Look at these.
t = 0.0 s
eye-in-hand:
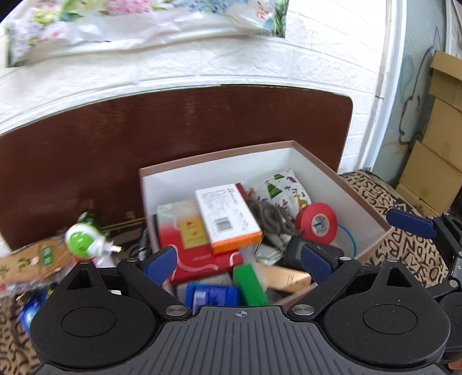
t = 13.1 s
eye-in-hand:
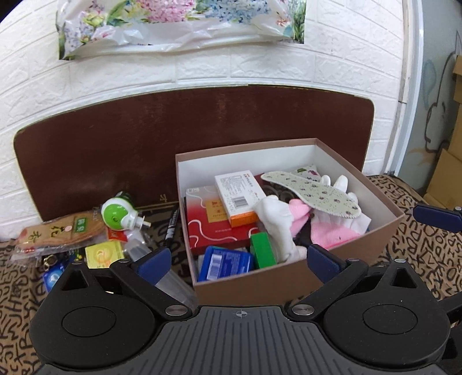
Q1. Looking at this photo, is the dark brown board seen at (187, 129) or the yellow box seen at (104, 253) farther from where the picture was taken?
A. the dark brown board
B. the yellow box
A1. A.

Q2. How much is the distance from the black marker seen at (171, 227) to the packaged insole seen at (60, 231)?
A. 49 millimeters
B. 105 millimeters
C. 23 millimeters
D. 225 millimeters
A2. D.

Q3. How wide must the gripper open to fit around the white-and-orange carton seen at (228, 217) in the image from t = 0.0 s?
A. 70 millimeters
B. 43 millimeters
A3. A.

